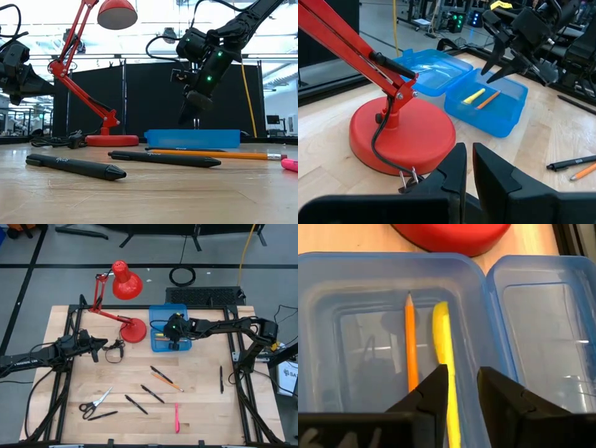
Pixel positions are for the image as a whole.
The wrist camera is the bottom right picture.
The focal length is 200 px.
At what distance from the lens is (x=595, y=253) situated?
0.252m

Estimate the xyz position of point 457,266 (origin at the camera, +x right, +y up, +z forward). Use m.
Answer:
(0.008, 0.055, 0.160)

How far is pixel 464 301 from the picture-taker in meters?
0.182

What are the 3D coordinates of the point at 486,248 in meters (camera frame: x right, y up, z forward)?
(0.039, 0.086, 0.198)

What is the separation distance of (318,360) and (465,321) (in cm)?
11.9

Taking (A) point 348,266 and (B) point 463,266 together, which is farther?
(B) point 463,266

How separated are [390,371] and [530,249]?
21.0 cm

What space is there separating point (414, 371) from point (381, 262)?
8.4cm

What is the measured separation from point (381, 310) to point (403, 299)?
0.83 inches

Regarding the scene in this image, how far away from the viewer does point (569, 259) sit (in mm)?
208

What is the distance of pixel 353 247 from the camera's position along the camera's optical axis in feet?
0.537

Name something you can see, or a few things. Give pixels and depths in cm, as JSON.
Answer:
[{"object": "yellow marker", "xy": [444, 348], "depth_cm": 16.3}, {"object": "hinged lid", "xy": [554, 336], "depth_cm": 21.5}, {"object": "orange pencil", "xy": [410, 342], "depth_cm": 15.9}]

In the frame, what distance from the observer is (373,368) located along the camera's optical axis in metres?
0.150

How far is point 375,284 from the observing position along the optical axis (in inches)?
6.31

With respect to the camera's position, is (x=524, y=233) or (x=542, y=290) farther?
(x=524, y=233)

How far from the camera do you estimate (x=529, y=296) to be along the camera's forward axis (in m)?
0.210

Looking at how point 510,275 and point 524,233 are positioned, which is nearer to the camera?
point 510,275

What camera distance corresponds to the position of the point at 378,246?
6.75 inches
